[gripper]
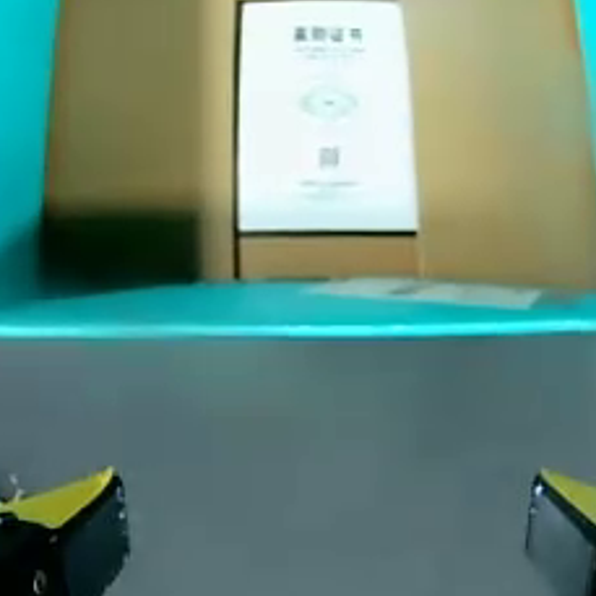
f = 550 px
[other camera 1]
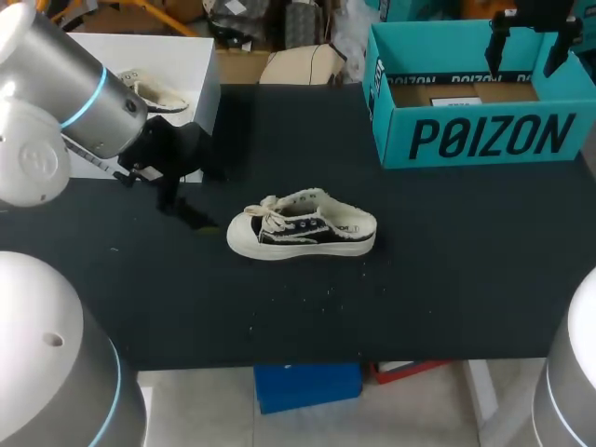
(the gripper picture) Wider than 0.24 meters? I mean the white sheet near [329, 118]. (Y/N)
N
